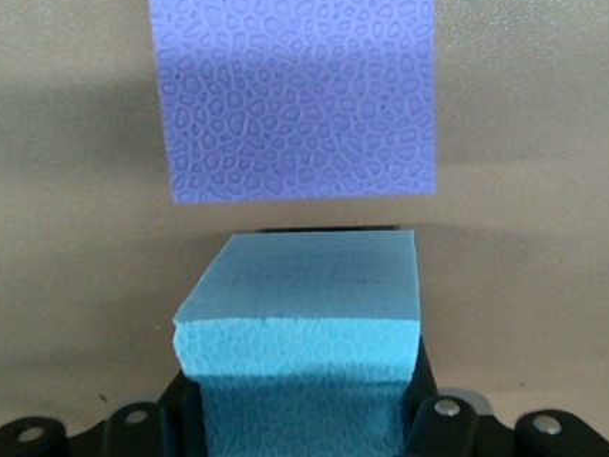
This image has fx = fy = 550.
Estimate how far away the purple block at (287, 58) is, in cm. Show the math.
Physical span ≈ 7.9 cm
Edge pixels: (157, 66), (433, 51)
Apparent span = √((433 − 157)² + (66 − 51)²) = 276 px
Depth = focal length × physical span / apparent span = 550 × 7.9 / 276 = 15.7 cm
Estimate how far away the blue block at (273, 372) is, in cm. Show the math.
Physical span ≈ 5.4 cm
Edge pixels: (184, 372), (411, 372)
Apparent span = 411 − 184 = 227 px
Depth = focal length × physical span / apparent span = 550 × 5.4 / 227 = 13.1 cm
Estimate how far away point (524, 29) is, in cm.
16.9
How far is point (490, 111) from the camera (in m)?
0.175
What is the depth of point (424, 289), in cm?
18.9
